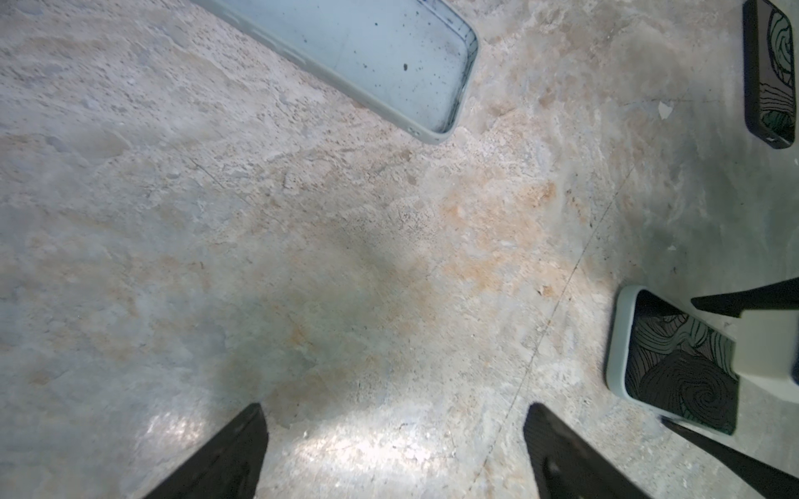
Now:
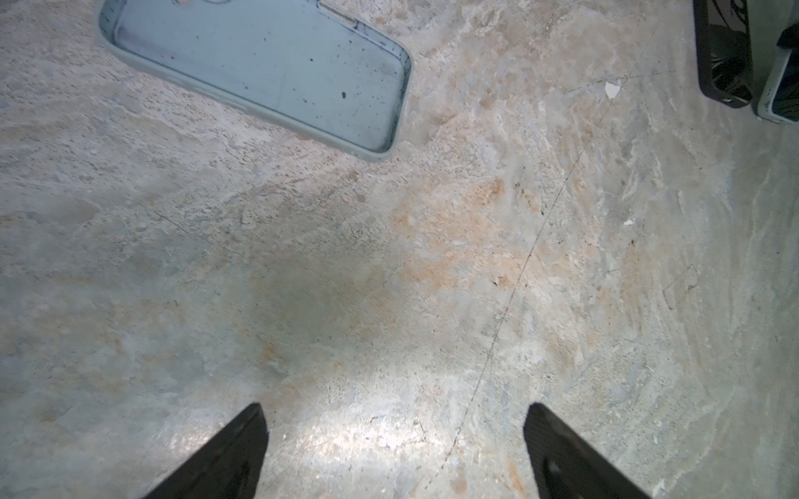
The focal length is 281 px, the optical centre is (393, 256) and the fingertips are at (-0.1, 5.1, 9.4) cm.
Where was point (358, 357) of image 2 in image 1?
[392, 354]
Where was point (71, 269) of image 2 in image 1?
[89, 209]
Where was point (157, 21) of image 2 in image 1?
out of view
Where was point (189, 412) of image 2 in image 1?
[202, 393]
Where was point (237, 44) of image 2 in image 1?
out of view
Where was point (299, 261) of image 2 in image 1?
[340, 238]
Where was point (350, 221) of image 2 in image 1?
[398, 202]
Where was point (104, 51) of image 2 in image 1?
out of view
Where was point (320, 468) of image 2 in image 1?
[340, 475]
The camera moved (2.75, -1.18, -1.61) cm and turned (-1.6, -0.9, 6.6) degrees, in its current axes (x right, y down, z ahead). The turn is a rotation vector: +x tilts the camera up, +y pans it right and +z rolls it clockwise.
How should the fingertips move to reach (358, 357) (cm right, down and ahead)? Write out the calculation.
In image 1: (392, 354)
Lens distortion: small
Corrected for the turn = (392, 354) rotated by (1.6, 0.9, -6.6) degrees = (407, 345)
Disparity in x = 407 - 358 = 49 px
Pixels from centre = 407 - 393 = 14 px
Depth = (focal length * move right - pixels from centre * move ahead) / disparity = (281 * 2.75 - 14 * (-1.61)) / 49 = (772.75 - (-22.54)) / 49 = 795.29 / 49 = 16.2 cm
Right of the camera ~ -2.0 cm
Down from the camera ~ 5.4 cm
Offset = (right, down, depth) - fingertips = (-2.0, 5.4, 16.2) - (-0.1, 5.1, 9.4) = (-1.9, 0.3, 6.8) cm
Is that point where the fingertips would close? no
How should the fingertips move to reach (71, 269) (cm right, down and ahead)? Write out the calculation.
In image 1: (89, 209)
Lens distortion: small, but non-square pixels can throw off triangulation
Depth ~ 12.5 cm
Right of the camera = (x - centre x) * depth / focal length = (71 - 393) * 12.5 / 281 = -14.3 cm
Down from the camera = (y - centre y) * depth / focal length = (269 - 256) * 12.5 / 281 = 0.6 cm
Offset = (right, down, depth) - fingertips = (-14.3, 0.6, 12.5) - (-0.1, 5.1, 9.4) = (-14.2, -4.5, 3.1) cm
Is that point where the fingertips would close? no
